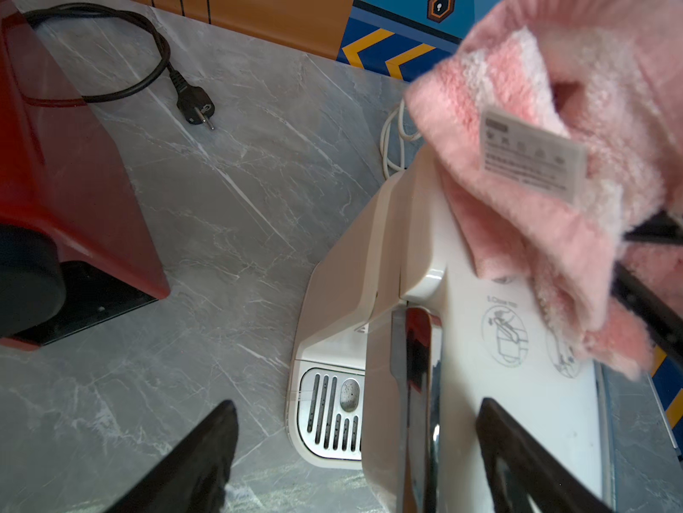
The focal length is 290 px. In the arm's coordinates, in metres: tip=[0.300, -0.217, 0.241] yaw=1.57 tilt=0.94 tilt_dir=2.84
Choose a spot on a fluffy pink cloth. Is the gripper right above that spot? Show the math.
Fluffy pink cloth: pixel (651, 79)
Spot straight below the gripper: (273, 396)
Gap right in the picture ≈ 0.061 m
Gap up in the picture ≈ 0.086 m
Picture right, in the arm's axes = (cos(yaw), sin(yaw)) = (cos(1.57), sin(1.57)) = (0.001, 1.000)
Picture up, in the arm's axes = (-sin(yaw), cos(yaw)) = (-1.000, 0.001)
Move = gap right * picture right + gap up * picture up = 0.061 * (0.001, 1.000) + 0.086 * (-1.000, 0.001) = (-0.086, 0.061) m
Target = tip + move = (0.300, -0.217) + (-0.086, 0.061) = (0.214, -0.156) m
Length of the move = sqrt((-0.086)^2 + 0.061^2) = 0.105 m
Lined up (within 0.02 m)? 0.105 >= 0.02, so no
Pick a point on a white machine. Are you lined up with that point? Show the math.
White machine: pixel (401, 314)
Spot straight below the gripper: (273, 396)
Gap right in the picture ≈ 0.024 m
Gap up in the picture ≈ 0.035 m
Picture right, in the arm's axes = (cos(yaw), sin(yaw)) = (cos(1.57), sin(1.57)) = (0.001, 1.000)
Picture up, in the arm's axes = (-sin(yaw), cos(yaw)) = (-1.000, 0.001)
Move = gap right * picture right + gap up * picture up = 0.024 * (0.001, 1.000) + 0.035 * (-1.000, 0.001) = (-0.035, 0.024) m
Target = tip + move = (0.300, -0.217) + (-0.035, 0.024) = (0.265, -0.193) m
Length of the move = sqrt((-0.035)^2 + 0.024^2) = 0.042 m
Lined up (within 0.02 m)? 0.042 >= 0.02, so no
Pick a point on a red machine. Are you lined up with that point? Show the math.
Red machine: pixel (25, 152)
Spot straight below the gripper: (273, 396)
Gap right in the picture ≈ -0.145 m
Gap up in the picture ≈ 0.101 m
Picture right, in the arm's axes = (cos(yaw), sin(yaw)) = (cos(1.57), sin(1.57)) = (0.001, 1.000)
Picture up, in the arm's axes = (-sin(yaw), cos(yaw)) = (-1.000, 0.001)
Move = gap right * picture right + gap up * picture up = -0.145 * (0.001, 1.000) + 0.101 * (-1.000, 0.001) = (-0.101, -0.145) m
Target = tip + move = (0.300, -0.217) + (-0.101, -0.145) = (0.199, -0.362) m
Length of the move = sqrt((-0.101)^2 + (-0.145)^2) = 0.177 m
Lined up (within 0.02 m)? 0.177 >= 0.02, so no
